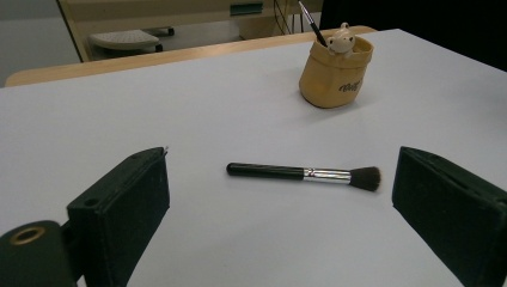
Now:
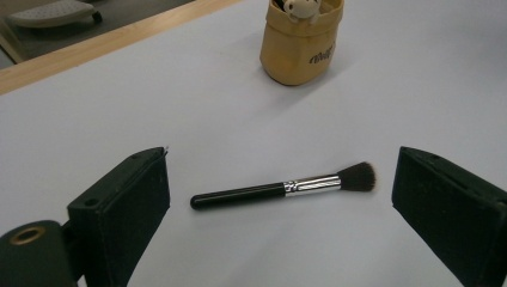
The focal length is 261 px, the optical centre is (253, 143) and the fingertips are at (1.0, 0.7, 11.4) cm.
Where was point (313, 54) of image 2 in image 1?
[343, 83]
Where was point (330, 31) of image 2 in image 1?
[359, 68]
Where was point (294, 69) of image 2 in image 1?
[325, 93]
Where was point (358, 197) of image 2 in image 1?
[363, 194]
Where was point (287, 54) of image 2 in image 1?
[322, 80]
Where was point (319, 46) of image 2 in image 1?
[349, 78]
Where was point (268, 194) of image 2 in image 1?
[289, 174]
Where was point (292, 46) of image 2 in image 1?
[327, 73]
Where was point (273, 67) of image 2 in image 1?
[308, 90]
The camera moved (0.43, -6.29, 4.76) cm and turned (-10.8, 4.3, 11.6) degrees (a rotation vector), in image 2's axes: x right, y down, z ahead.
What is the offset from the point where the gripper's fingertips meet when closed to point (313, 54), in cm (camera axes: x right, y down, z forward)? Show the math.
Same point in image 1: (343, 83)
Lens distortion: small
With the camera's turn undone = (343, 83) rotated by (10.8, -4.3, -11.6) degrees = (308, 14)
Disparity in y = 14 - 54 = -40 px
Pixels from centre = 14 - 143 = -129 px
Depth = (focal length × move down - pixels from centre × move ahead) / disparity = (261 × (-6.29) - (-129) × 4.76) / (-40) = (-1641.69 - (-614.04)) / (-40) = -1027.65 / (-40) = 25.7 cm
Right of the camera = (x - centre x) × depth / focal length = (313 - 253) × 25.7 / 261 = 5.9 cm
Down from the camera = (y - centre y) × depth / focal length = (54 - 143) × 25.7 / 261 = -8.8 cm
From the fingertips = (right, down, depth) - fingertips = (5.9, -8.8, 25.7) - (1.0, 0.7, 11.4) = (4.9, -9.5, 14.3) cm
Would closing now pinch that exact spot? no
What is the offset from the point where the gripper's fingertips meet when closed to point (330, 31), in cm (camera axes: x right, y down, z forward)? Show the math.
Same point in image 1: (359, 68)
Lens distortion: small
With the camera's turn undone = (359, 68) rotated by (10.8, -4.3, -11.6) degrees = (322, -6)
Disparity in y = -6 - 31 = -37 px
Pixels from centre = -6 - 143 = -149 px
Depth = (focal length × move down - pixels from centre × move ahead) / disparity = (261 × (-6.29) - (-149) × 4.76) / (-37) = (-1641.69 - (-709.24)) / (-37) = -932.45 / (-37) = 25.2 cm
Right of the camera = (x - centre x) × depth / focal length = (330 - 253) × 25.2 / 261 = 7.4 cm
Down from the camera = (y - centre y) × depth / focal length = (31 - 143) × 25.2 / 261 = -10.8 cm
From the fingertips = (right, down, depth) - fingertips = (7.4, -10.8, 25.2) - (1.0, 0.7, 11.4) = (6.4, -11.5, 13.8) cm
Would closing now pinch that exact spot? no
